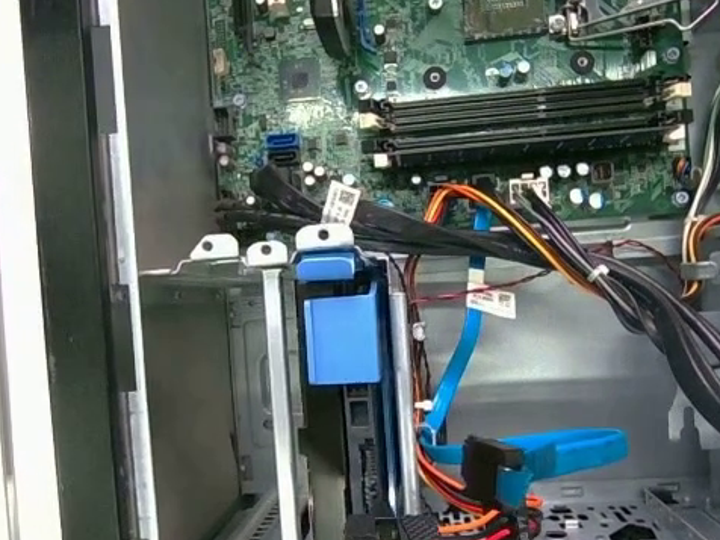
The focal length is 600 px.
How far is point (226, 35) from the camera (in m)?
0.327
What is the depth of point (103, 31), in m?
0.177
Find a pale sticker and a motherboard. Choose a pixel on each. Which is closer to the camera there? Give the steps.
Pale sticker: at (344, 198), depth ≈ 24.9 cm
Motherboard: at (391, 70), depth ≈ 31.9 cm
Depths: 24.9 < 31.9
Closer: pale sticker
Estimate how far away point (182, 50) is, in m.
0.282
